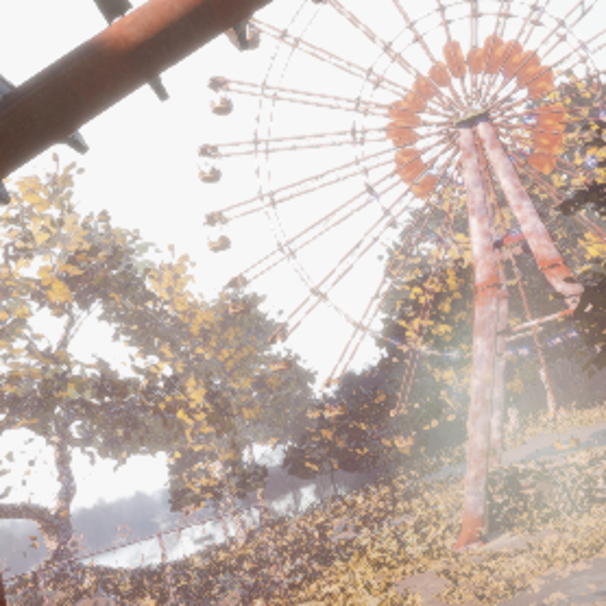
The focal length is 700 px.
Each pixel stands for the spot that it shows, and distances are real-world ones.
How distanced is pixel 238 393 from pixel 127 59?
232 ft

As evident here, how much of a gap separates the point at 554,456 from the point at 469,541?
28.8 m

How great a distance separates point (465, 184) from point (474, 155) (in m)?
2.05

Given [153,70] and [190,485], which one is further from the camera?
[190,485]

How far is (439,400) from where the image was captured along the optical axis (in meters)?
54.1

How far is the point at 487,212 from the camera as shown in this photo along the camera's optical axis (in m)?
45.6

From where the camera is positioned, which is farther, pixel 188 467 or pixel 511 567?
pixel 188 467

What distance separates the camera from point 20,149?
14.2 feet

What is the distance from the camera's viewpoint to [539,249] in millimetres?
43119

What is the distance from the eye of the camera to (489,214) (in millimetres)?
49942

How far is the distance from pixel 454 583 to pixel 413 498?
38982 mm

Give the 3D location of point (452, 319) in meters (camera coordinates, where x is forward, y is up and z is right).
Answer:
(57.27, -1.51, 12.79)

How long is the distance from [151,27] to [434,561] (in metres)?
38.7

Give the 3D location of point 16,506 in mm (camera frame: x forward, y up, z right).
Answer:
(47798, -13515, -18288)

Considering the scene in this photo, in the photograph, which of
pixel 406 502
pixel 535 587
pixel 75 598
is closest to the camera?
pixel 535 587

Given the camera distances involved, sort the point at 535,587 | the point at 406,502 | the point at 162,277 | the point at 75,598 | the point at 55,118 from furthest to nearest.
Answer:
the point at 162,277, the point at 406,502, the point at 75,598, the point at 535,587, the point at 55,118

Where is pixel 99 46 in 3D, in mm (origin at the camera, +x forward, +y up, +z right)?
(4226, 1428, -1108)

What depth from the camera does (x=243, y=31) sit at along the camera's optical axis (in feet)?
18.1

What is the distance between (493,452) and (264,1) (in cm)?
4467

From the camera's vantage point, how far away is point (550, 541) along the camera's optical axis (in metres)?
36.3

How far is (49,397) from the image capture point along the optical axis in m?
44.2

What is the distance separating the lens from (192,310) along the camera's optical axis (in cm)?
7488

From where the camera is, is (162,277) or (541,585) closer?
(541,585)
